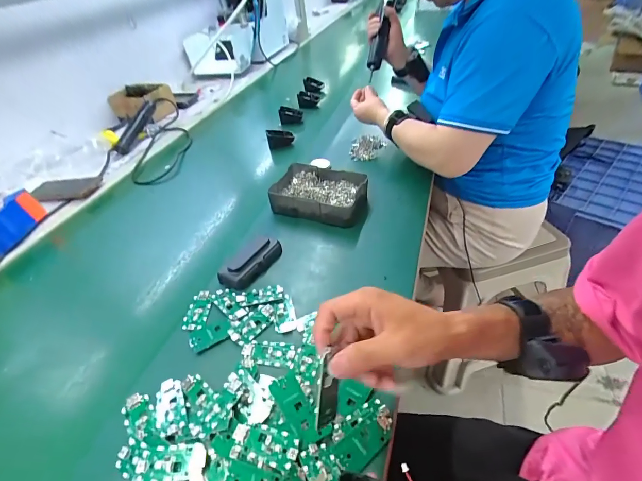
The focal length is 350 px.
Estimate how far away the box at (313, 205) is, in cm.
65.4
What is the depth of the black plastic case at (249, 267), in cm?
53.2
